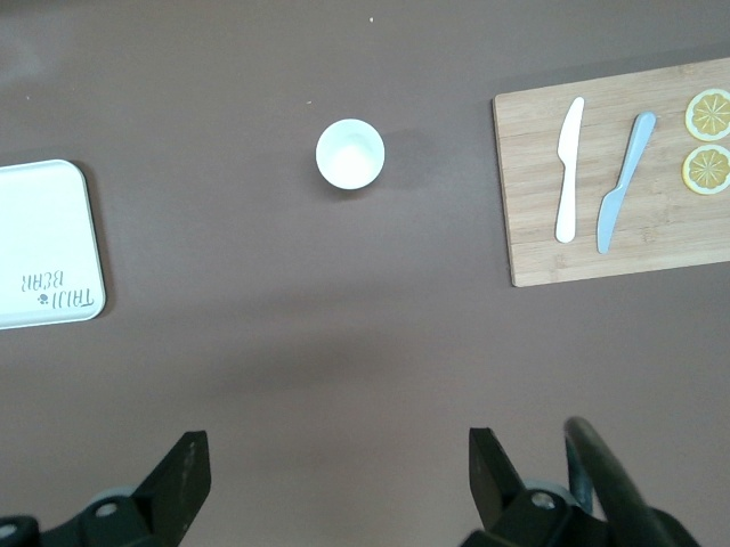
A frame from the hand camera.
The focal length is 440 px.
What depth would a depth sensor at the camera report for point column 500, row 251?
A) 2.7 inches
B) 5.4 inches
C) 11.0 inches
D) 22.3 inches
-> D
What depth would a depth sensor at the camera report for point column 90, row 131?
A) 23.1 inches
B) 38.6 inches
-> A
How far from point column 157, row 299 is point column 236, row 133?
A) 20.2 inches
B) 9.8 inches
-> B
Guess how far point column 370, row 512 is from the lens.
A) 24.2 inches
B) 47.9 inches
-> A
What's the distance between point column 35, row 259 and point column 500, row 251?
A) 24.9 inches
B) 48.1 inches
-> A
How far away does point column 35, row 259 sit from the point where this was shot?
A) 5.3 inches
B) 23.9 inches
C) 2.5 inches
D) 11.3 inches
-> B
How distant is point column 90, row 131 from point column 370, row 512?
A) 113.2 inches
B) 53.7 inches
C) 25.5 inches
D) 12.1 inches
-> C
